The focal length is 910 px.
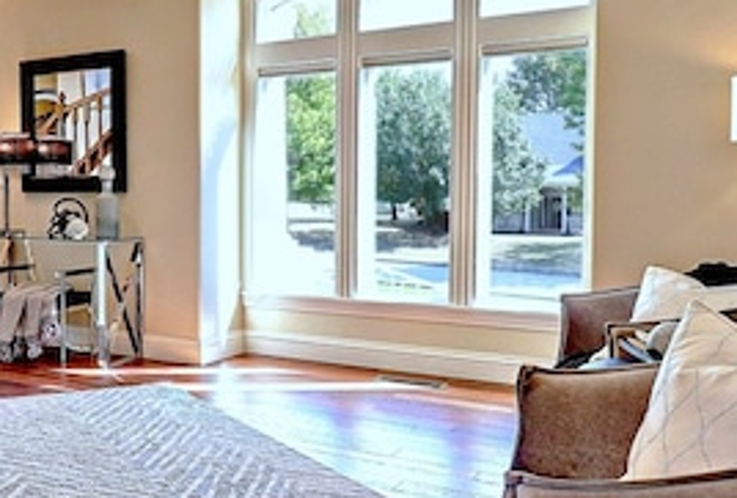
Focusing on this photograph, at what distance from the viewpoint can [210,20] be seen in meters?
5.92

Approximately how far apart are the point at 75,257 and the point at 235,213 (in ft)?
4.08

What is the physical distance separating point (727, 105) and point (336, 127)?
240 centimetres

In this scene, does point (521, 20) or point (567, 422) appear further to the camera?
point (521, 20)

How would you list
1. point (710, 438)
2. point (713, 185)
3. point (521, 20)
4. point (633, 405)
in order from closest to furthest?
point (710, 438) → point (633, 405) → point (713, 185) → point (521, 20)

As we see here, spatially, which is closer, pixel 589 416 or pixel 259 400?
pixel 589 416

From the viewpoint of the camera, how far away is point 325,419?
4683 millimetres

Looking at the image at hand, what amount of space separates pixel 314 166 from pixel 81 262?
6.05ft

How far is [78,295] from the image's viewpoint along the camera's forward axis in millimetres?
6055

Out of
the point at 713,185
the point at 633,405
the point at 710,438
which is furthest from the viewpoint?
the point at 713,185

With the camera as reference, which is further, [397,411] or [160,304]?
[160,304]

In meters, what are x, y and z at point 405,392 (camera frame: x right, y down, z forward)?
(0.19, 0.83, 5.37)

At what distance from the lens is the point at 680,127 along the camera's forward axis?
4.63m

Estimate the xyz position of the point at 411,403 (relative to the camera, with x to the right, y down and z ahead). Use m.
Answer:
(0.21, 0.85, 5.11)

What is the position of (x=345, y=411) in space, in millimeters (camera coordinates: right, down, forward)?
(-140, 862, 4869)

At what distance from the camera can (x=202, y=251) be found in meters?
5.97

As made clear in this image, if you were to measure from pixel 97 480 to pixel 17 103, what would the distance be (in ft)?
12.8

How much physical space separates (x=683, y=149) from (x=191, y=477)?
2755 mm

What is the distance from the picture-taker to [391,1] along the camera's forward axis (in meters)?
5.97

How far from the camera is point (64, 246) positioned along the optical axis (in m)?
6.40

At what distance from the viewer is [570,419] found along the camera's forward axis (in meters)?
2.12

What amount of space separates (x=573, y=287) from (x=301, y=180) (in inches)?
75.9

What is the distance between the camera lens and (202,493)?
11.4 feet
